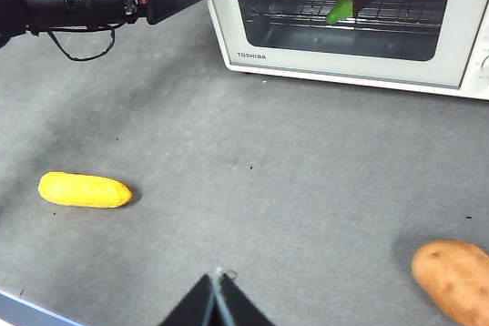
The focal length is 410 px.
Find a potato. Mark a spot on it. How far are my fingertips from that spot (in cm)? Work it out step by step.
Where the fingertips would meet: at (216, 283), depth ≈ 13.4 cm
Potato: at (462, 282), depth ≈ 35.7 cm
Forward = object depth - fingertip depth = 35.7 - 13.4 = 22.3 cm
Right of the fingertips ≈ 21.2 cm
Down from the fingertips ≈ 4.2 cm
Total distance = √(forward² + right² + down²) = √(22.3² + 21.2² + 4.2²) = 31.1 cm
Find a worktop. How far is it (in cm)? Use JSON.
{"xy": [300, 198], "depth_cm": 49.5}
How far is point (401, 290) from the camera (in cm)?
41.7
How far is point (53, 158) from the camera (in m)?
0.625
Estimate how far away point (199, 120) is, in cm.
59.2
